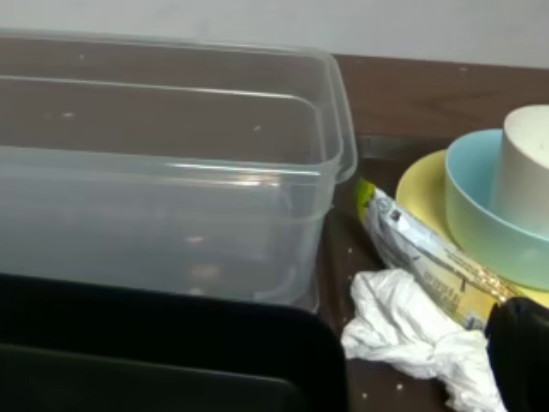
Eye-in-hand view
Question: Is the tub at pixel [30, 150] sitting left or right of the fingertips?
Answer: left

Question: Find the depth of the tub at pixel [30, 150]. Measure in millimeters. Number only.
Answer: 245

